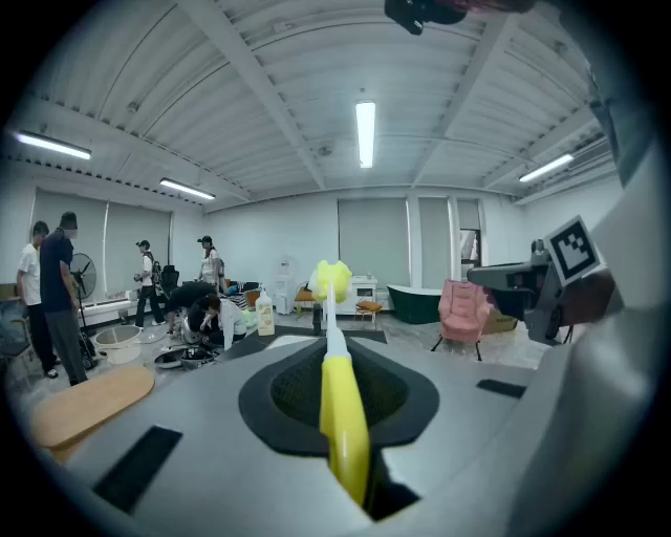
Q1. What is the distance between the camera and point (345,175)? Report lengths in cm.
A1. 299.8 centimeters.

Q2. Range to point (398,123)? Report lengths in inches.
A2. 60.0 inches.

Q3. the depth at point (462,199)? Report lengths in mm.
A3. 3062 millimeters.

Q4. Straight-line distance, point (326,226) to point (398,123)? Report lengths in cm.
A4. 235.1 centimeters.

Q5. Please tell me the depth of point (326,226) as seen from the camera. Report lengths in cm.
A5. 343.2 centimeters.

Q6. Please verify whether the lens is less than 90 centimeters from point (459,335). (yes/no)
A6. No.

